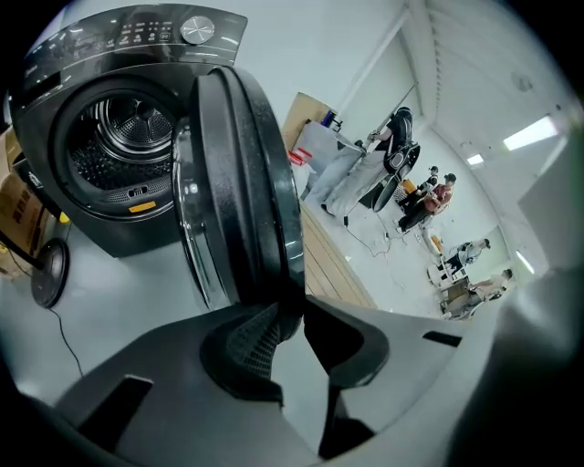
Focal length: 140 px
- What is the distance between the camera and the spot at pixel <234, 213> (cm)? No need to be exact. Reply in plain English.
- Seen from the camera, the spot at pixel <234, 213> lies at a depth of 8 cm.
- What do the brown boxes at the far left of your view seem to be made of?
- They seem to be made of cardboard.
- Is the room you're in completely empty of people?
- No, there are several people.
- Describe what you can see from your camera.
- A gripper is at the edge of the open round door of a dark front-loading washer or dryer, with cardboard boxes to the left and several people in a bright white room in the background.
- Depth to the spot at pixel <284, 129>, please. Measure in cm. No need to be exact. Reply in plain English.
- From where the picture was taken, the spot at pixel <284, 129> is about 115 cm away.
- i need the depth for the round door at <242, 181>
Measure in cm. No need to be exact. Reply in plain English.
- Along the camera's viewing axis, the round door at <242, 181> is 8 cm out.
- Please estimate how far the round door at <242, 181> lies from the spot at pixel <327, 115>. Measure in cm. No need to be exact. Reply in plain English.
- The round door at <242, 181> and the spot at pixel <327, 115> sit about 161 cm from each other.
